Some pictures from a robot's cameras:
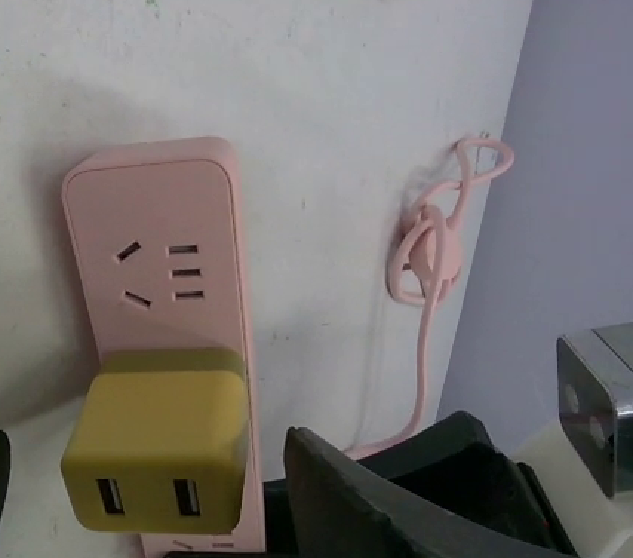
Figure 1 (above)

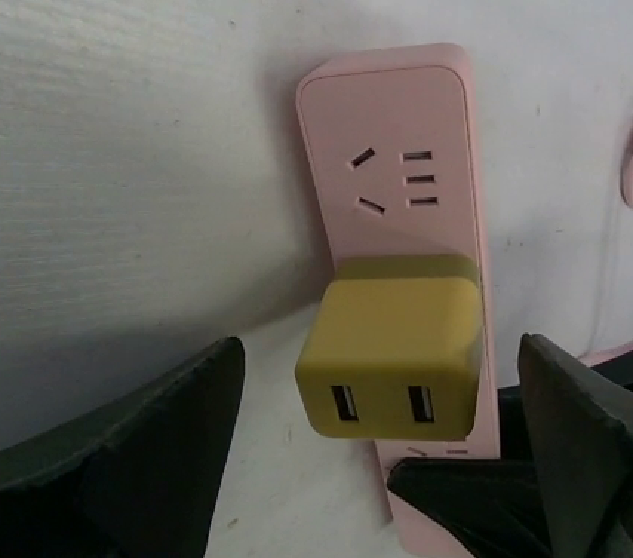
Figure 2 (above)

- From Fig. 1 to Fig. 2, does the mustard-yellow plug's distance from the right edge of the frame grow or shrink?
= shrink
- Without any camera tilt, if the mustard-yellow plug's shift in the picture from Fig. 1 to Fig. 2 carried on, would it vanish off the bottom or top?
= top
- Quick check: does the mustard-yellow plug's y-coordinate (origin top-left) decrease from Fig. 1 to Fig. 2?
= yes
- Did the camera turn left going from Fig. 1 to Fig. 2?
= yes
